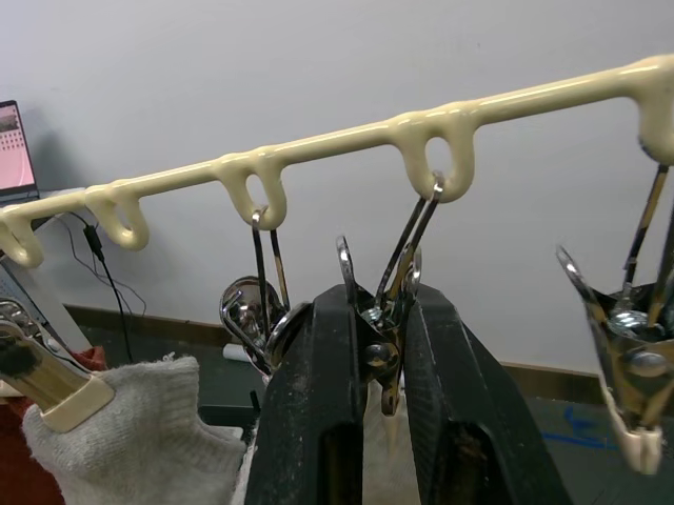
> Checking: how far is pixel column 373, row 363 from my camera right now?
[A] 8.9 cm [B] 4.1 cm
[A]
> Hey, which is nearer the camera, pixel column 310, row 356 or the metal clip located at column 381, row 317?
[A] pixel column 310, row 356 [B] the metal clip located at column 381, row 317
[A]
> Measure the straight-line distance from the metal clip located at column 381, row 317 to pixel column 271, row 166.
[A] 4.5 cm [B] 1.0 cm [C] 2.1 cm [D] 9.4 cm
[A]
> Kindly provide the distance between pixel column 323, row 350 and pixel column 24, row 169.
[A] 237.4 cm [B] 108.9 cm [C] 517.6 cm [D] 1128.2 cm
[B]
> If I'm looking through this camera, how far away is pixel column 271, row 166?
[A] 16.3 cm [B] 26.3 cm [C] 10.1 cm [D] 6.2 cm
[C]
